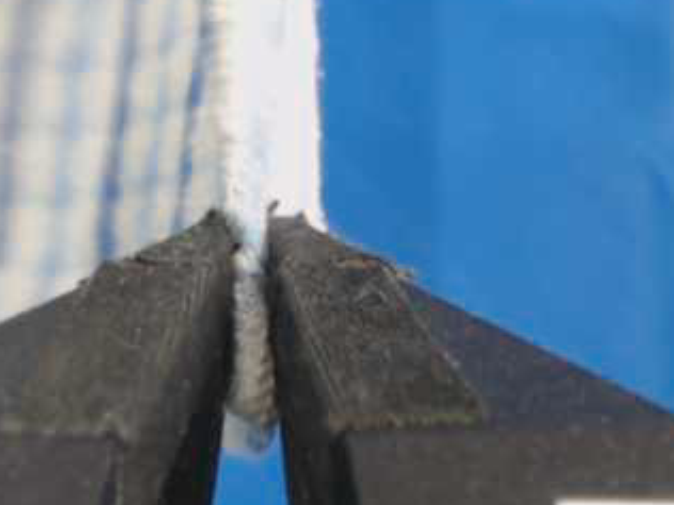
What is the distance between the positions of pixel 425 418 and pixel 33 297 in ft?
0.53

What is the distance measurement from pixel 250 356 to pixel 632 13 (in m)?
0.15

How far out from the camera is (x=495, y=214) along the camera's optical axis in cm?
25.1

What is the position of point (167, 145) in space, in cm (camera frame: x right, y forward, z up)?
(-3.1, 24.8, 2.0)

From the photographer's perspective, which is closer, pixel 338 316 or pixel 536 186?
pixel 338 316

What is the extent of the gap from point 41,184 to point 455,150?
0.251ft

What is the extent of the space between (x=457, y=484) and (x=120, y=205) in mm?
173

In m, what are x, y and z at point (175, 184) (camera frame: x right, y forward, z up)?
(-0.029, 0.246, 0.012)

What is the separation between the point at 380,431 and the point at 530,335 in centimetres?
16.1

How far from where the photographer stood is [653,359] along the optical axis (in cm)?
24.6

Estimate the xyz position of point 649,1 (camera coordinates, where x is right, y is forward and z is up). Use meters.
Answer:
(0.059, 0.260, 0.048)

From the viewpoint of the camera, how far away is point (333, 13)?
0.26 metres

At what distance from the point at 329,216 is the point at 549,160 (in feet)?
0.14

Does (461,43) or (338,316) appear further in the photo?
(461,43)

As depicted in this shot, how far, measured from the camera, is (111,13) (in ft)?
0.83

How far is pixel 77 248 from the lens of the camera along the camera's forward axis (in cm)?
24.4

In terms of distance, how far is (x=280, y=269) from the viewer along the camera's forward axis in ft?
0.41

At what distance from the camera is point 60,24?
0.25m

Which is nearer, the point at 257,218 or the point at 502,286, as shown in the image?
the point at 257,218

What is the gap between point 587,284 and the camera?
249 mm

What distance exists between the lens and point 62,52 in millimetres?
252
